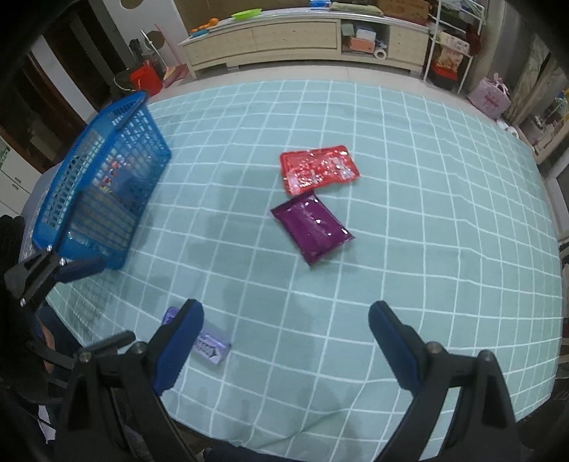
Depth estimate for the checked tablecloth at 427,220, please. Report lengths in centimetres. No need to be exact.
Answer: The depth is 22 cm.
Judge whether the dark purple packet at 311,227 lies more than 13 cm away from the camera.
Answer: yes
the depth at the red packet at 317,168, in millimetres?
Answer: It's roughly 251 mm from the lens.
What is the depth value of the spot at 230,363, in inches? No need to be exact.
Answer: The camera is 8 in from the spot at 230,363.
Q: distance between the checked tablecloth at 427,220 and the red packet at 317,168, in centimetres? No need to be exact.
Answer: 15 cm
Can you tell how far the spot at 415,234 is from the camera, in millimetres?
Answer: The camera is 215 mm from the spot at 415,234.
